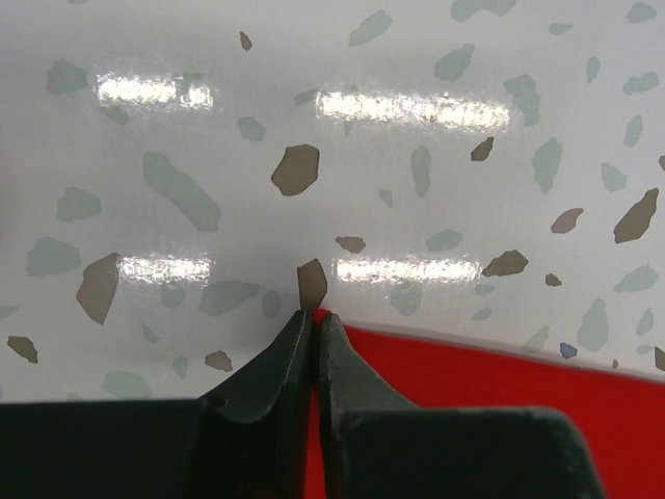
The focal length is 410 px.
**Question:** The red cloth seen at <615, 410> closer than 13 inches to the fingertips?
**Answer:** yes

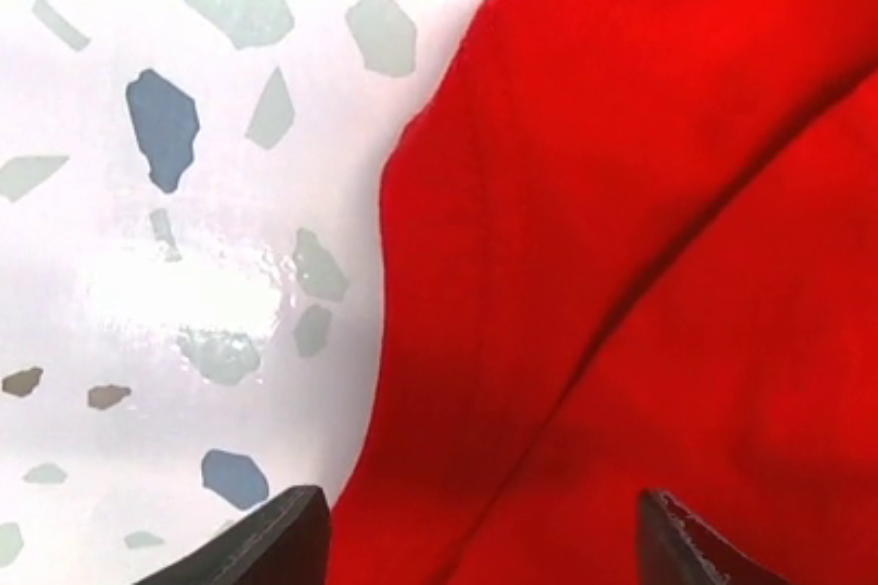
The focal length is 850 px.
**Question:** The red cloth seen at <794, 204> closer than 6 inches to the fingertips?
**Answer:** yes

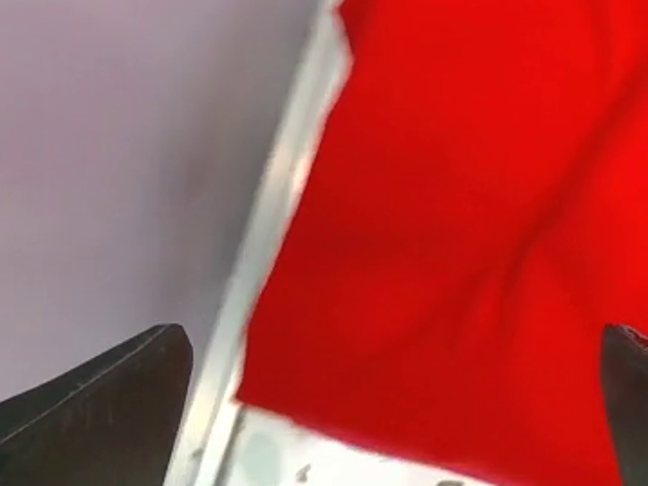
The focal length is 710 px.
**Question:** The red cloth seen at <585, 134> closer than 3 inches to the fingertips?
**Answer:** no

